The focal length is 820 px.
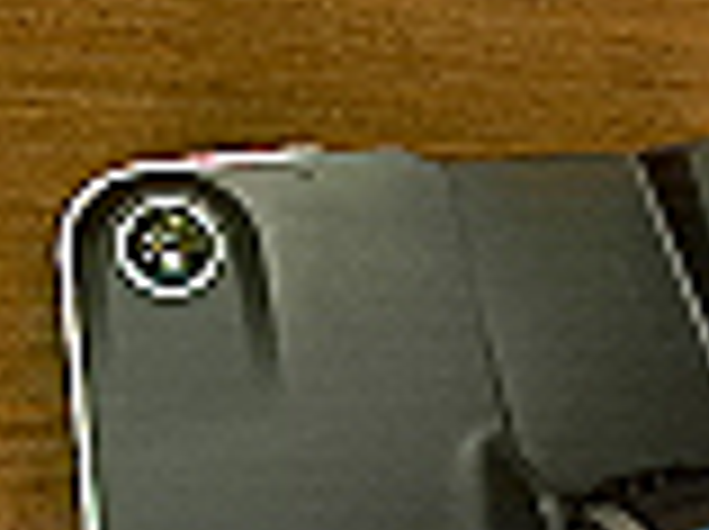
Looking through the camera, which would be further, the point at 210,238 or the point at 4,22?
the point at 4,22

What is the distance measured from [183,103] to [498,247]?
252 mm

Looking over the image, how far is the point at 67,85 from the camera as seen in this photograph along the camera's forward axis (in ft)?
2.259

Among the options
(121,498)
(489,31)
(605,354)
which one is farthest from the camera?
(489,31)

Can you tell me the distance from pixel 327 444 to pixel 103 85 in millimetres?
377

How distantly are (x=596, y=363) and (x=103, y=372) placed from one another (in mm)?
300

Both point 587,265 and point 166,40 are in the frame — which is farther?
point 166,40

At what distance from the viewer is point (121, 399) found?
0.439 metres

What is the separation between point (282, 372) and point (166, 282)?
0.077 m

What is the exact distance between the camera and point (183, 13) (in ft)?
2.689

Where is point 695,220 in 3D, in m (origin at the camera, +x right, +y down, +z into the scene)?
(0.246, -0.034, 0.561)

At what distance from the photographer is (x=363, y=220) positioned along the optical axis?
500 mm

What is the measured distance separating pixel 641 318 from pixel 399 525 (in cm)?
23.6

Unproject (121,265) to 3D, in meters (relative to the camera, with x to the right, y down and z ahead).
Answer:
(-0.119, 0.001, 0.455)

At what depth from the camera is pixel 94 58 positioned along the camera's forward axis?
2.386ft

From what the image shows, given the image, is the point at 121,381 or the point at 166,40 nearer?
the point at 121,381

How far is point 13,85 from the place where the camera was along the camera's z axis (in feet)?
2.318

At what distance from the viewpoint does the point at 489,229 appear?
0.563 m

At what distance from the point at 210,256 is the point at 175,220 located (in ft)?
0.087

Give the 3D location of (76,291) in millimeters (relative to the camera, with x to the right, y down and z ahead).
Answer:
(-140, 15, 449)

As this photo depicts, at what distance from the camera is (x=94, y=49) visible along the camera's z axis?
2.428 feet

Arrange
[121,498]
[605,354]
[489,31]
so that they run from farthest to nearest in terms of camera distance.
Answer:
[489,31], [605,354], [121,498]

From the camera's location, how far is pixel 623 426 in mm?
508
